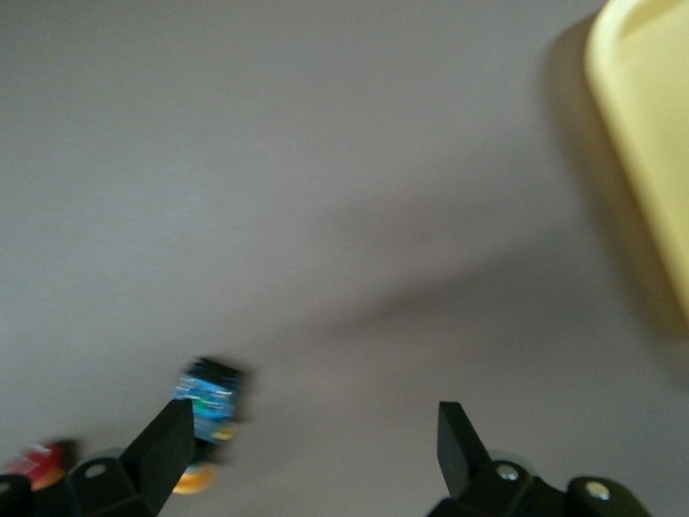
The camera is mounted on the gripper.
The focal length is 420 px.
Estimate the distance from the camera to the surface at column 128, row 427. [cm] Number only.
Answer:
29.1
Taking 40 cm as the threshold, is the surface at column 218, row 80 beyond it from the camera? Yes or no?
Answer:
No
For this image, determine the depth of the surface at column 328, row 290. [cm] Number only.
Answer:
27.5
Find the real distance, not the image one, between the surface at column 328, row 290 and the surface at column 107, row 437. [cm] Number only.
Answer:
19.1
How far is the surface at column 20, row 282 from where the picture was taken? [cm] Number only.
Answer:
27.6
Depth to the surface at column 507, row 181, please. [cm] Number only.
Answer:
26.4
Determine whether the surface at column 371, row 61 is located at a distance greater than 50 cm from the camera. Yes or no?
Answer:
No
Need depth of the surface at column 107, row 437 from the camera. [cm] Number only.
Answer:
29.2
